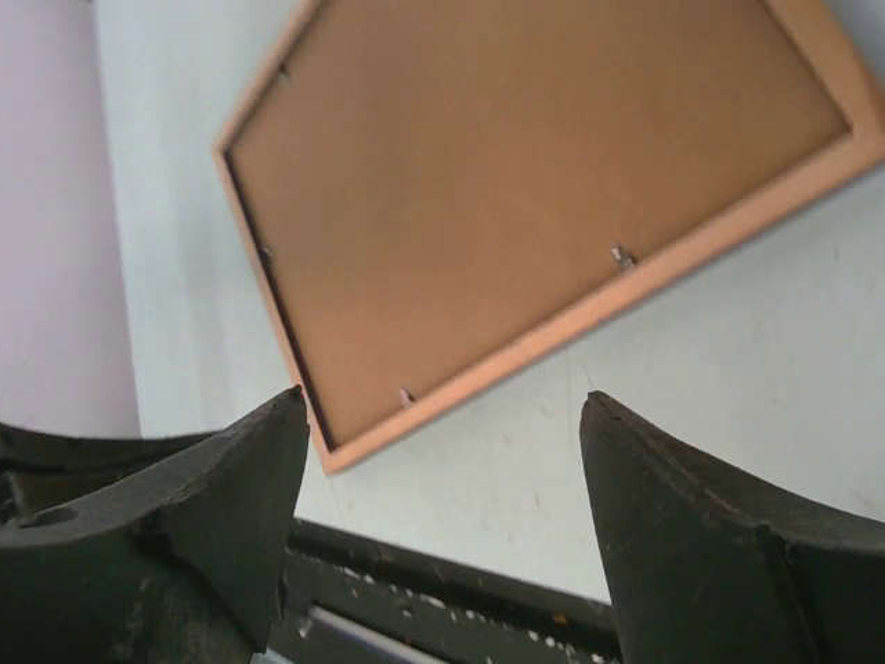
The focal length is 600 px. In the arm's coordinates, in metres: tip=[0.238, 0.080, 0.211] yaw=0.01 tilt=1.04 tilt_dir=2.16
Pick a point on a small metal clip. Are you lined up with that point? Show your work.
Small metal clip: at (625, 262)
Going straight down, the gripper lands at: (715, 341)
Gap right in the picture ≈ -0.045 m
Gap up in the picture ≈ 0.039 m
Picture right, in the arm's axes = (cos(yaw), sin(yaw)) = (cos(0.01), sin(0.01)) = (1.000, 0.010)
Picture up, in the arm's axes = (-sin(yaw), cos(yaw)) = (-0.010, 1.000)
Move = gap right × picture right + gap up × picture up = -0.045 × (1.000, 0.010) + 0.039 × (-0.010, 1.000) = (-0.045, 0.039) m
Goal = tip + move = (0.238, 0.080) + (-0.045, 0.039) = (0.193, 0.119) m
Distance to move = √((-0.045)² + 0.039²) = 0.060 m
Lined up (within 0.02 m)? 0.060 ≥ 0.02, so no
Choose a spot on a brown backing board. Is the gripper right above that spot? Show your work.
Brown backing board: at (466, 139)
Going straight down, the gripper lands at: (715, 341)
Gap right in the picture ≈ -0.158 m
Gap up in the picture ≈ 0.122 m
Picture right, in the arm's axes = (cos(yaw), sin(yaw)) = (cos(0.01), sin(0.01)) = (1.000, 0.010)
Picture up, in the arm's axes = (-sin(yaw), cos(yaw)) = (-0.010, 1.000)
Move = gap right × picture right + gap up × picture up = -0.158 × (1.000, 0.010) + 0.122 × (-0.010, 1.000) = (-0.159, 0.120) m
Goal = tip + move = (0.238, 0.080) + (-0.159, 0.120) = (0.079, 0.200) m
Distance to move = √((-0.159)² + 0.120²) = 0.199 m
Lined up (within 0.02 m)? 0.199 ≥ 0.02, so no
